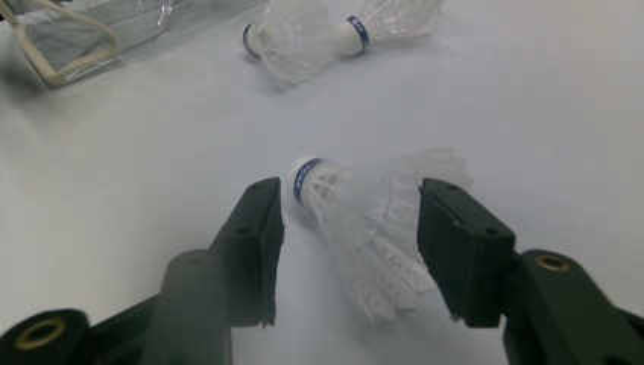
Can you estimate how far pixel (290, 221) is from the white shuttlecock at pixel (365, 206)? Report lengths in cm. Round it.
4
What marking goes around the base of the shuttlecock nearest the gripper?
It has a dark blue band with light lettering on it.
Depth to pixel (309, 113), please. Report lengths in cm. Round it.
22
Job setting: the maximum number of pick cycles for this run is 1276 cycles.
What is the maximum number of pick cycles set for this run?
The maximum is 1276 cycles.
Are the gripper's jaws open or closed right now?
They are open.
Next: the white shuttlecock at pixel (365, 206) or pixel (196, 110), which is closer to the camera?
white shuttlecock at pixel (365, 206)
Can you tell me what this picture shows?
A dark gripper is poised around a white shuttlecock on a pale surface, with more shuttlecocks and a clear plastic item with cream edging in the background.
